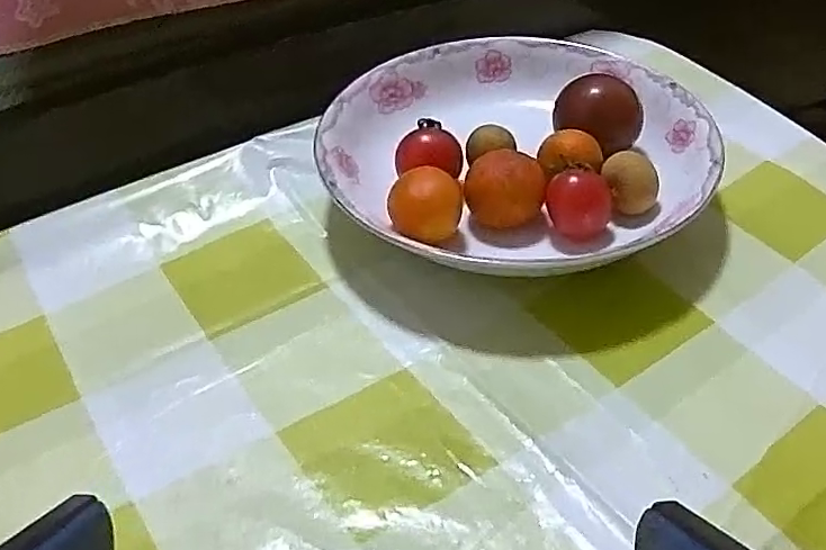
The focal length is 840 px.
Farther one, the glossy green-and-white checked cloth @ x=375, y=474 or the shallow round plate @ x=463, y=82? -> the shallow round plate
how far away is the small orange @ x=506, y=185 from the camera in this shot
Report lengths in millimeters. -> approx. 338 millimeters
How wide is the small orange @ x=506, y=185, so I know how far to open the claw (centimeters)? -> approx. 3.4 centimeters
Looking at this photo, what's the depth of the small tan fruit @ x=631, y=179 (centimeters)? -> approx. 34.0 centimeters
